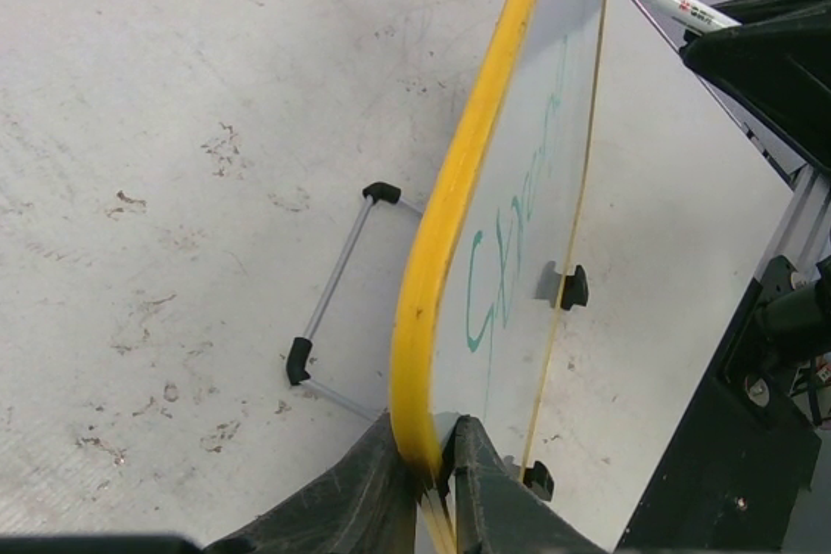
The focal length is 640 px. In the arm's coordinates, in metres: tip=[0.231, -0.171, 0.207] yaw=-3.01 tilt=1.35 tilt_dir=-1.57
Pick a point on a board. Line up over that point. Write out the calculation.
Board: at (485, 193)
Going straight down, the gripper lands at: (239, 538)
Gap right in the image ≈ -0.008 m (measured in the arm's xy plane; from this camera angle, the point appears right of the landing spot)
Gap up in the image ≈ 0.039 m
Image right, in the arm's axes = (cos(yaw), sin(yaw)) = (cos(-3.01), sin(-3.01)) = (-0.991, -0.131)
Image up, in the arm's axes = (-sin(yaw), cos(yaw)) = (0.131, -0.991)
Move = gap right × image right + gap up × image up = -0.008 × (-0.991, -0.131) + 0.039 × (0.131, -0.991) = (0.013, -0.038) m
Target = tip + move = (0.231, -0.171) + (0.013, -0.038) = (0.244, -0.209) m
Length of the move = √(0.013² + (-0.038)²) = 0.040 m
Already lined up (within 0.02 m)? 0.040 ≥ 0.02, so no
